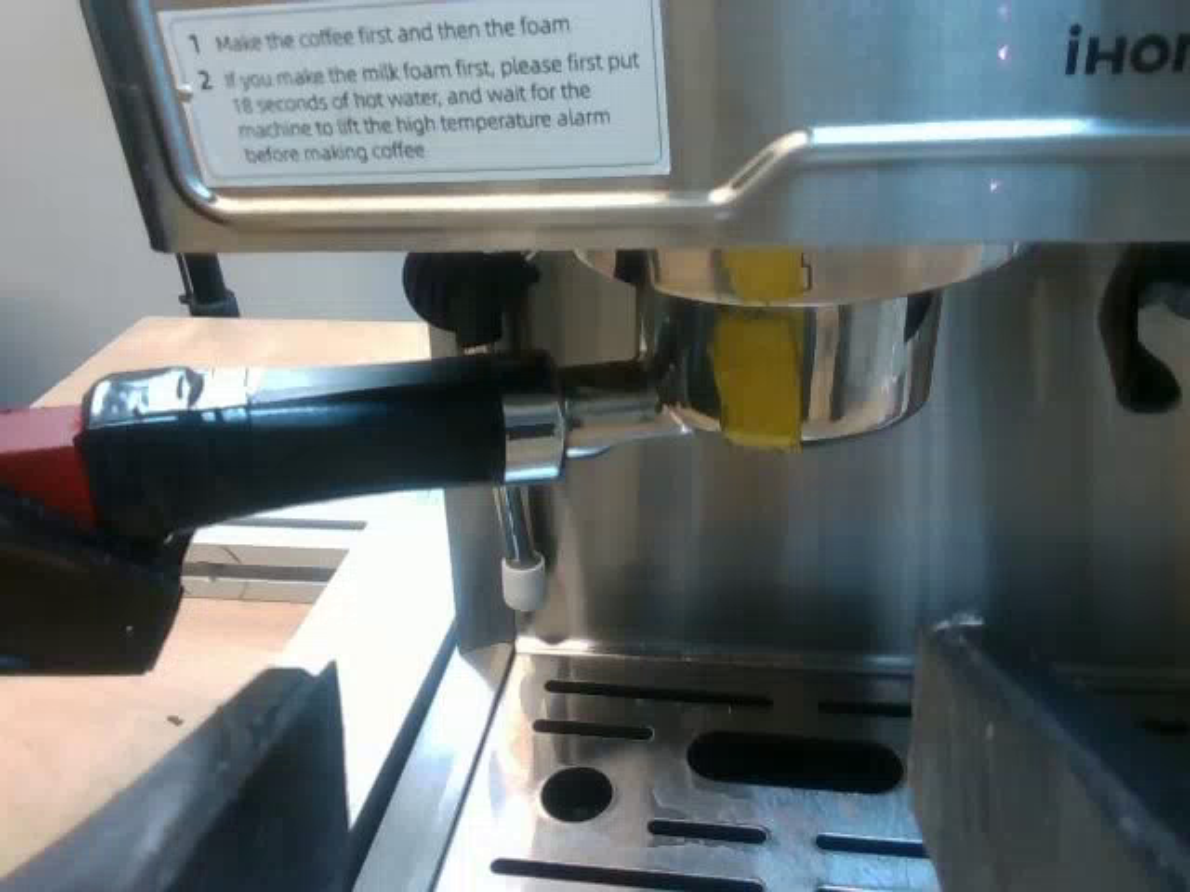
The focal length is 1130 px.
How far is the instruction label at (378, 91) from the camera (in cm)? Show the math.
Real span ≈ 6.9 cm
Opposite edges: (179, 96), (664, 84)
Span in the image = √((664 - 179)² + (96 - 84)²) = 485 px
Distance = focal length × real span / span in the image = 1130 × 6.9 / 485 = 16.1 cm
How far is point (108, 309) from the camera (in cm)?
141.7
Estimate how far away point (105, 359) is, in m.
0.709
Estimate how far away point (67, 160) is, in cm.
132.7
